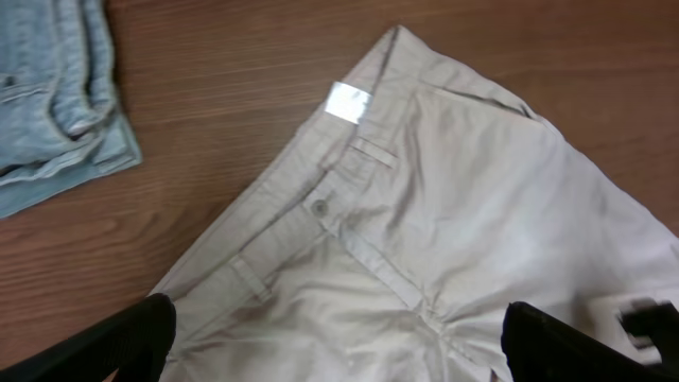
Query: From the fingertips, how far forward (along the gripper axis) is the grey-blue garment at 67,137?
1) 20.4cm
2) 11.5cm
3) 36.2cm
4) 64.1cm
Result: 1
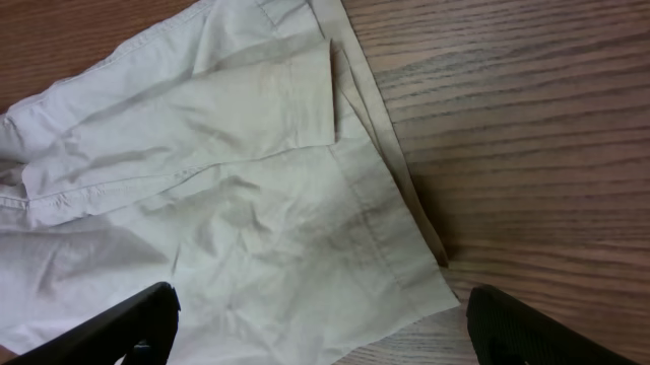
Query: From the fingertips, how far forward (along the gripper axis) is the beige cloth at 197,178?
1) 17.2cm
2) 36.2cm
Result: 1
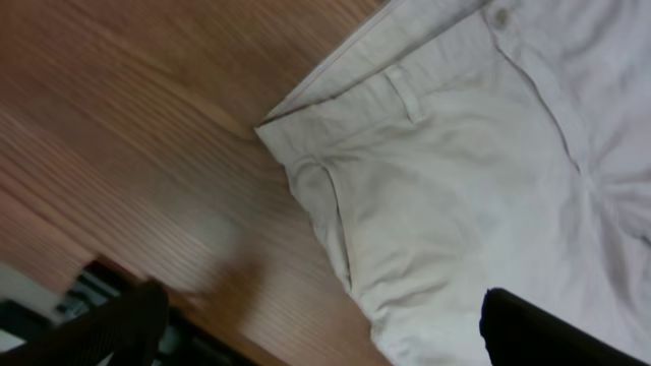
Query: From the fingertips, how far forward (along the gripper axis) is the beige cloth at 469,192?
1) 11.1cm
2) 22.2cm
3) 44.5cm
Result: 2
